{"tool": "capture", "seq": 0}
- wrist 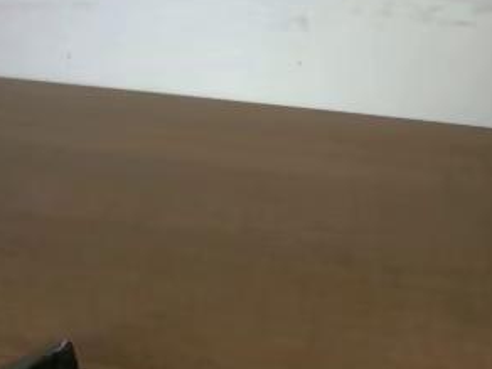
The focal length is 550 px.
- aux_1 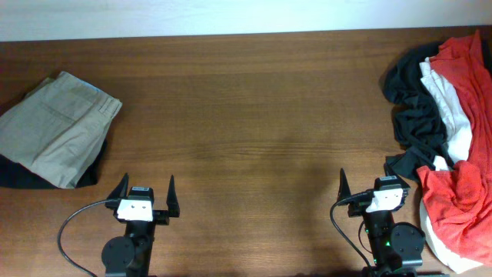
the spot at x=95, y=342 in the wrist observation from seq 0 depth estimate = 334 mm
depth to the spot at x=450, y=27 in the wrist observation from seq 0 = 552 mm
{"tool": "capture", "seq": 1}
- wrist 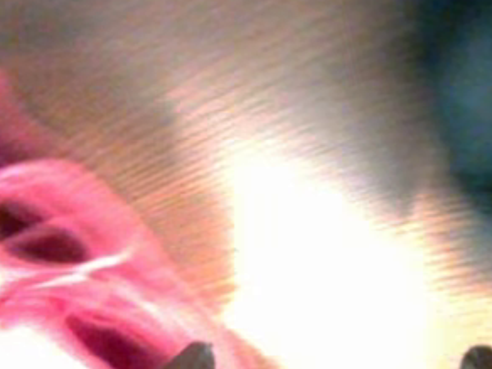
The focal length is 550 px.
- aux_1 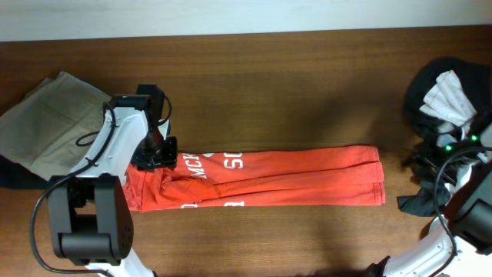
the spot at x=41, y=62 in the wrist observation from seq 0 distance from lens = 686 mm
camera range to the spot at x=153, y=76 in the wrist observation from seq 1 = 128 mm
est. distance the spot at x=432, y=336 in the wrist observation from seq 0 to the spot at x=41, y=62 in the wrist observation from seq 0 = 556 mm
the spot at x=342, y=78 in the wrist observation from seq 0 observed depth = 610 mm
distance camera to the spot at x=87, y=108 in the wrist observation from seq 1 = 145 mm
